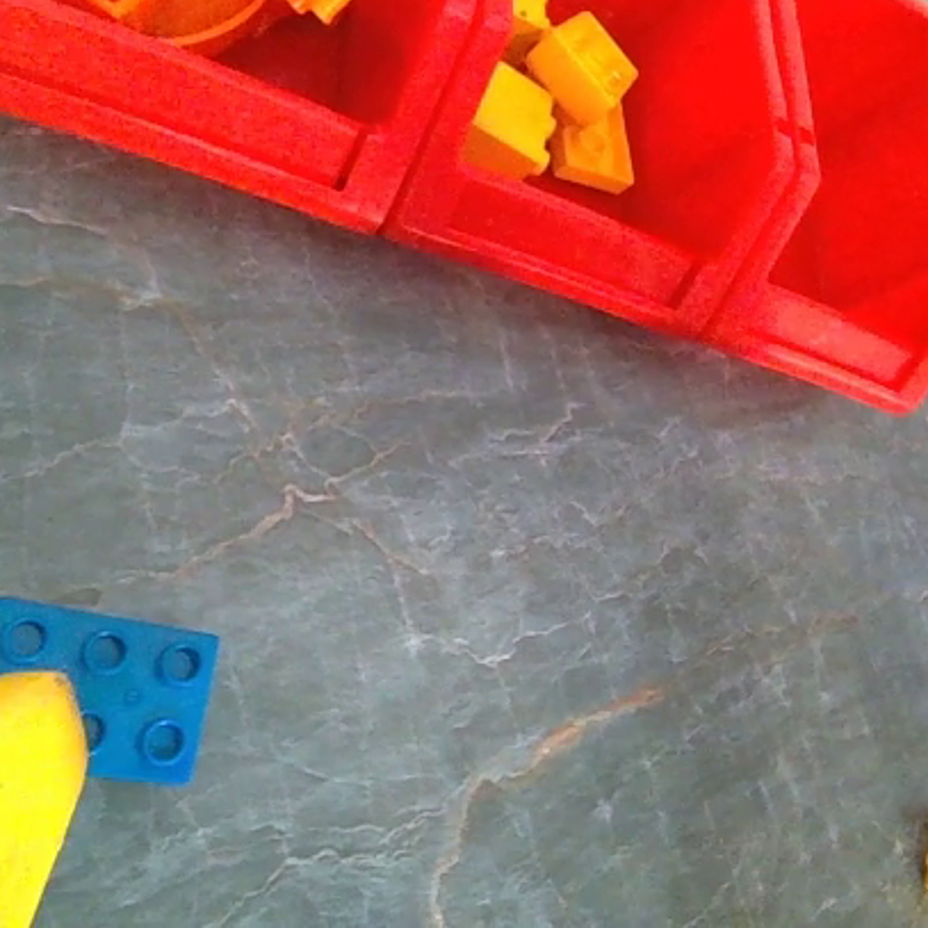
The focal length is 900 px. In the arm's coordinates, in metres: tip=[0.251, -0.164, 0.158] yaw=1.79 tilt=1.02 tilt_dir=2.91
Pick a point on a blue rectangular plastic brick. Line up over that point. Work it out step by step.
Blue rectangular plastic brick: pixel (140, 676)
Spot straight below the gripper: (176, 750)
Offset right in the image ≈ -0.009 m
Offset up in the image ≈ 0.014 m
Image right, in the arm's axes = (cos(yaw), sin(yaw)) = (cos(1.79), sin(1.79)) = (-0.217, 0.976)
Image up, in the arm's axes = (-sin(yaw), cos(yaw)) = (-0.976, -0.217)
Move = offset right · image right + offset up · image up = -0.009 · (-0.217, 0.976) + 0.014 · (-0.976, -0.217) = (-0.012, -0.012) m
New position = tip + move = (0.251, -0.164) + (-0.012, -0.012) = (0.239, -0.176) m
Distance to move = √((-0.012)² + (-0.012)²) = 0.017 m
Already lined up (within 0.02 m)? 0.017 < 0.02, so yes
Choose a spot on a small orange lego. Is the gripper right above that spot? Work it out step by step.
Small orange lego: pixel (575, 62)
Spot straight below the gripper: (176, 750)
Offset right in the image ≈ 0.091 m
Offset up in the image ≈ 0.211 m
Image right, in the arm's axes = (cos(yaw), sin(yaw)) = (cos(1.79), sin(1.79)) = (-0.217, 0.976)
Image up, in the arm's axes = (-sin(yaw), cos(yaw)) = (-0.976, -0.217)
Move = offset right · image right + offset up · image up = 0.091 · (-0.217, 0.976) + 0.211 · (-0.976, -0.217) = (-0.226, 0.043) m
New position = tip + move = (0.251, -0.164) + (-0.226, 0.043) = (0.025, -0.121) m
Distance to move = √((-0.226)² + 0.043²) = 0.230 m
Lined up (within 0.02 m)? 0.230 ≥ 0.02, so no
